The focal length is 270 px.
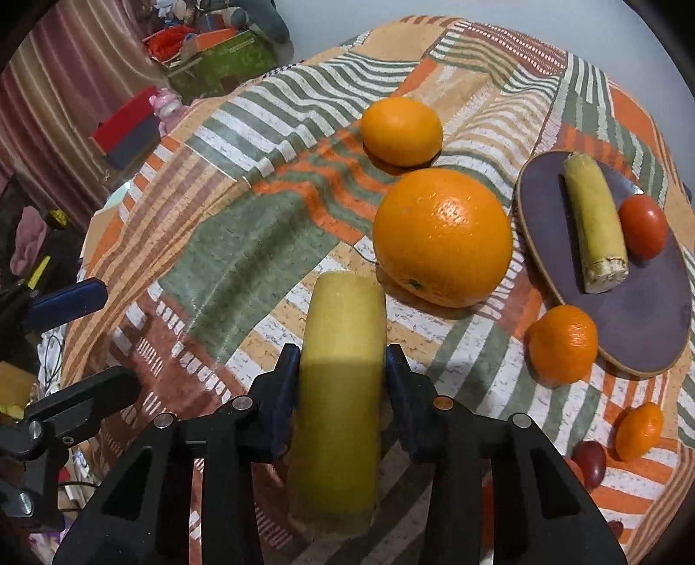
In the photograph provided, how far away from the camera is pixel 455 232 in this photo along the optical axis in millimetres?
92

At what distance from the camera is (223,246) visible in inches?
6.29

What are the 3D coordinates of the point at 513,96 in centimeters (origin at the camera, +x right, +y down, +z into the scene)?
(19.9, -22.0, 19.9)

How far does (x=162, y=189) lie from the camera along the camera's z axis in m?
0.201

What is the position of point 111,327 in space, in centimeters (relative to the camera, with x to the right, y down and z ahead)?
(-16.6, 2.8, 14.2)

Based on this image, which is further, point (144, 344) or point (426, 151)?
point (426, 151)

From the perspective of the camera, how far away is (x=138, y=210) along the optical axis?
19.9cm

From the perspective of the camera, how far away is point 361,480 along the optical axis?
0.080 metres

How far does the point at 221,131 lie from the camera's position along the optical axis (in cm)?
20.5

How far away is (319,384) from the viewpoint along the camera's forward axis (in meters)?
0.094

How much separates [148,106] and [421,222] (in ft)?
3.108

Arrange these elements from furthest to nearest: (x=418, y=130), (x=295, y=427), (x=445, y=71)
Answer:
(x=445, y=71) → (x=418, y=130) → (x=295, y=427)

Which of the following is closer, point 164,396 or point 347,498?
point 347,498

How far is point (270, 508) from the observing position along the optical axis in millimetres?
85

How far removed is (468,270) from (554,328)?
2.01 inches

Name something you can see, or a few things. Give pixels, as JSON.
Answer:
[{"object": "purple plate", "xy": [643, 322]}, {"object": "tomato", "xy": [643, 226]}]

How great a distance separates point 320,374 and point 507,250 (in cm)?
8.8

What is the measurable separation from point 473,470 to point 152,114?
1.003m
